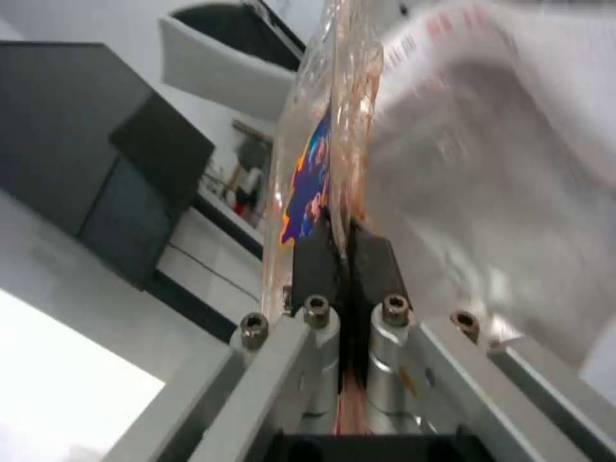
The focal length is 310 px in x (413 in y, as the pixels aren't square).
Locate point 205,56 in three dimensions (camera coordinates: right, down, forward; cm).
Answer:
(-49.3, -62.0, 147.9)

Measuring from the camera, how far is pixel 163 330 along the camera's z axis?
0.95 m

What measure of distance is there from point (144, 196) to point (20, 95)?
0.35 metres

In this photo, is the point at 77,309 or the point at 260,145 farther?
the point at 260,145

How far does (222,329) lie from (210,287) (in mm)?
268

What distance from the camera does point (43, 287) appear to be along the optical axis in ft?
2.51

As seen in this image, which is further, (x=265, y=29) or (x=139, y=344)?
(x=265, y=29)

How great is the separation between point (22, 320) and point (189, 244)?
56.7 centimetres

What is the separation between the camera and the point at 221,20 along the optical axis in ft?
5.11

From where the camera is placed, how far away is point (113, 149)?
980 mm

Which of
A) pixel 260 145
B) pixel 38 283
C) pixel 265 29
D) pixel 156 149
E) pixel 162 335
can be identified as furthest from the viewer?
pixel 260 145

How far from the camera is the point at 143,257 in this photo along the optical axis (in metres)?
0.86

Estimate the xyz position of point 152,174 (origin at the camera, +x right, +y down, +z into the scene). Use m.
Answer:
(-0.520, -0.141, 1.036)

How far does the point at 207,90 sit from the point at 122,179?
92.6cm

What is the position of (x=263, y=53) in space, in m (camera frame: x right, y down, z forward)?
(-0.239, -0.698, 1.639)

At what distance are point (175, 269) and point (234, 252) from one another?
35.3cm

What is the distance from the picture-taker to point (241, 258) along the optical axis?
4.753 ft

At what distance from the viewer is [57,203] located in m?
0.75

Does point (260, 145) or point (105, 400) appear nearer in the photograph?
point (105, 400)

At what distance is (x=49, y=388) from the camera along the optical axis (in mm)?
797

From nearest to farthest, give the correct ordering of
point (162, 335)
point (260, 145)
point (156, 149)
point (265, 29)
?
1. point (162, 335)
2. point (156, 149)
3. point (265, 29)
4. point (260, 145)

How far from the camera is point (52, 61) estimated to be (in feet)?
3.30

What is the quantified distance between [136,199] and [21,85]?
0.36 meters
